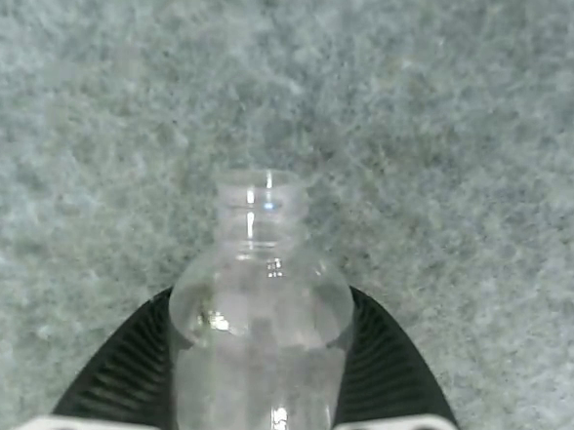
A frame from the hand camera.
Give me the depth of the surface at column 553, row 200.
The depth is 117 mm.
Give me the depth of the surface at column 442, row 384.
The depth is 134 mm.
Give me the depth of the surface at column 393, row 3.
The depth is 100 mm.
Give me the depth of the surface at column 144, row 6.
The depth is 97 mm.
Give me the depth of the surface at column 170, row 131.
The depth is 105 mm.
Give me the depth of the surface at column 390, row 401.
The depth is 85 mm.
